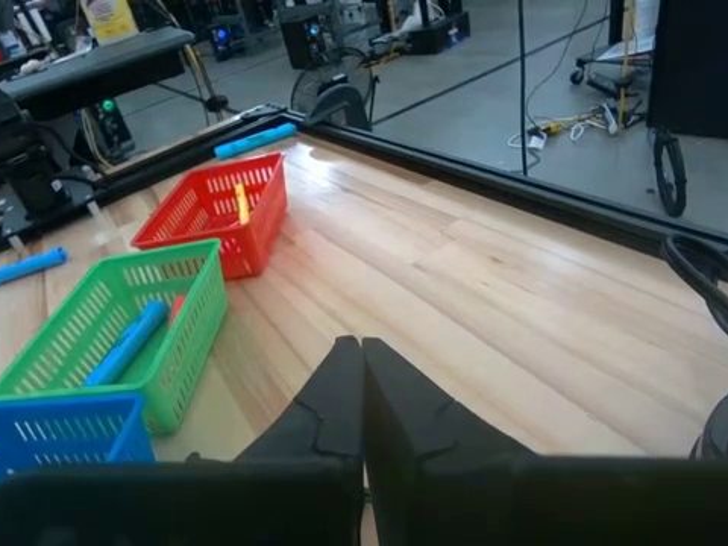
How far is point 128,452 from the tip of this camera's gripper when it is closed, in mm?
173

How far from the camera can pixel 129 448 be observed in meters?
0.224

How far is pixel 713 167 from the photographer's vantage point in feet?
6.348

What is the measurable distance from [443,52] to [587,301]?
467.3 centimetres

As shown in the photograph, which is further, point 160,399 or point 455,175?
point 455,175

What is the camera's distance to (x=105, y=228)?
0.591m

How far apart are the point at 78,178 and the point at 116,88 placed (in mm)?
293

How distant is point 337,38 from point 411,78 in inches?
65.40

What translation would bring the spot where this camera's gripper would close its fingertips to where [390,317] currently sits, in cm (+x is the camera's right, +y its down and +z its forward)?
(1.9, 1.2, 23.7)

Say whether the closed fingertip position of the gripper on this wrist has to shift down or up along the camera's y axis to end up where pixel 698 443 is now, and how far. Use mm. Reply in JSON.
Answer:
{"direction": "down", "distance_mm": 57}

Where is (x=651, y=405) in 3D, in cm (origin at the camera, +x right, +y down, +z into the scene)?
(14.1, 6.5, 25.6)

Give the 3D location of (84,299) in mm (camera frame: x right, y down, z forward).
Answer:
(-215, 20, 355)

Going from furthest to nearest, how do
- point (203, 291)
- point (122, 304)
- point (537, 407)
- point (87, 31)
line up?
point (87, 31), point (122, 304), point (203, 291), point (537, 407)

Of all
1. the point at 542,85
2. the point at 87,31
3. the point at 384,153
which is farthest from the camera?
the point at 542,85

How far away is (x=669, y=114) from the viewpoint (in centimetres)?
222.3

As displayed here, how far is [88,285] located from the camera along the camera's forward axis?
0.363m

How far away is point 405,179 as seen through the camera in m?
0.521

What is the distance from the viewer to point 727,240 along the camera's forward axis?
32.0 centimetres

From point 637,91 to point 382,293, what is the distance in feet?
9.166

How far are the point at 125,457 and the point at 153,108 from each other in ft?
16.360

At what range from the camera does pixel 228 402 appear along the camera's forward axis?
1.011ft

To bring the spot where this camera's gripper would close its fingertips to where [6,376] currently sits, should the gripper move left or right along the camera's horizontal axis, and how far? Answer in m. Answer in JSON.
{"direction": "left", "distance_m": 0.218}

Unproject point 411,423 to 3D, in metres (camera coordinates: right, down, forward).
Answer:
(0.006, 0.021, 0.068)

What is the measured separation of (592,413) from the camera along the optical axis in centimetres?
25.8

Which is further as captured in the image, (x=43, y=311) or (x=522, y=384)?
(x=43, y=311)

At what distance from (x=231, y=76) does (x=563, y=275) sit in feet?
19.932
